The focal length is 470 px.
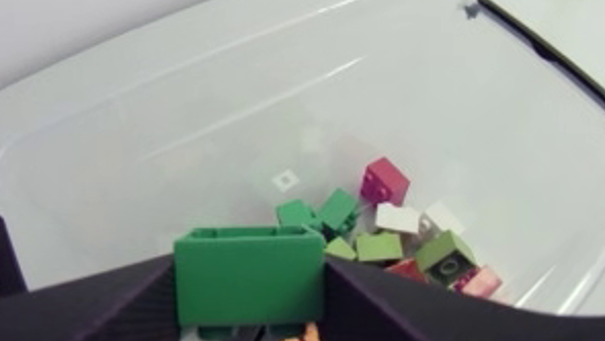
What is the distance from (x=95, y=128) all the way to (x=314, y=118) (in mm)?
131

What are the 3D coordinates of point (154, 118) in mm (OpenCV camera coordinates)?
(-68, -24, 205)

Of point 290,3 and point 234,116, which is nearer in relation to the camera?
point 234,116

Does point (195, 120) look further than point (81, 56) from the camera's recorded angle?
No

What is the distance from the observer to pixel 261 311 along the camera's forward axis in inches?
3.71

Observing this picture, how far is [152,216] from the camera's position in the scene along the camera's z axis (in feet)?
0.804

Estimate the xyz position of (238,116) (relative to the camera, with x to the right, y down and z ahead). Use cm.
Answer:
(-3.3, -2.8, 23.7)

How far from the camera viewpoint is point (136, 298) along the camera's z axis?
0.220 feet

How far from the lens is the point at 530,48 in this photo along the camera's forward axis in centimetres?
23.2

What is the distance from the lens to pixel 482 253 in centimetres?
30.4

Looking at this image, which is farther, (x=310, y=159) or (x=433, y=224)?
(x=433, y=224)

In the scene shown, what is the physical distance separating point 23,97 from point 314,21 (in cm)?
34.8

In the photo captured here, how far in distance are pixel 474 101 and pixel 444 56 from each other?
0.111 ft

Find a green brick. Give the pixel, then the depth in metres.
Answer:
(251, 276), 0.093 metres

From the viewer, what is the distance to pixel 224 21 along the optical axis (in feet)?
1.665

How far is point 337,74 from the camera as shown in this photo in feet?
0.863

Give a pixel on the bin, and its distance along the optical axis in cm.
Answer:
(148, 144), 21.3 cm

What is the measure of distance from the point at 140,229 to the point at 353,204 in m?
0.152

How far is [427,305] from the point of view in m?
0.067
